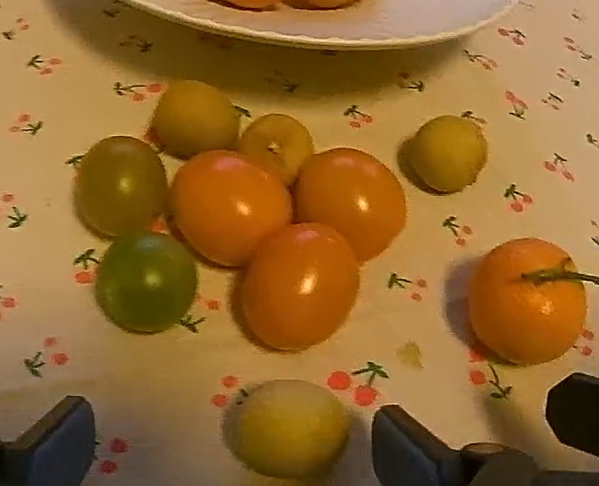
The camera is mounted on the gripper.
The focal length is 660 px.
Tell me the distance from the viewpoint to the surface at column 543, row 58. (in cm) ~30.7 centimeters.
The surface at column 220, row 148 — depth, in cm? ~21.3 centimeters.
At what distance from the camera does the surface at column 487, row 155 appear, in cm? ~24.5 centimeters.
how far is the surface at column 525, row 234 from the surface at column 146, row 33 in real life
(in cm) ~16.9 centimeters.
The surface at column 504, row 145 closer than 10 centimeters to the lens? No.
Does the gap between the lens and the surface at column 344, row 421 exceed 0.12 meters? Yes.
